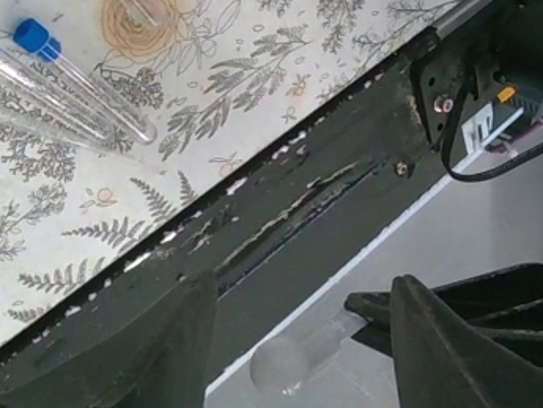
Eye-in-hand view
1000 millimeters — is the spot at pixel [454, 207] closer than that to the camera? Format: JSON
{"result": true}
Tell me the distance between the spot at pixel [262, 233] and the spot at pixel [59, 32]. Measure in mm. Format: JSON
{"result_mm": 180}
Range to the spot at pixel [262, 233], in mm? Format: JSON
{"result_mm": 428}
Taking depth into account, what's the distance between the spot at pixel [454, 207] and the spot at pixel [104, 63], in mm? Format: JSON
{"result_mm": 325}
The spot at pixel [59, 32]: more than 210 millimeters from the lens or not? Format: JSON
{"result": true}
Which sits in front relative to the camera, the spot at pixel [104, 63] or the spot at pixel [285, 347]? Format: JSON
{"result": "spot at pixel [104, 63]"}
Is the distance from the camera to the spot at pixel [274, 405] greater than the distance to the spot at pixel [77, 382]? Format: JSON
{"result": true}
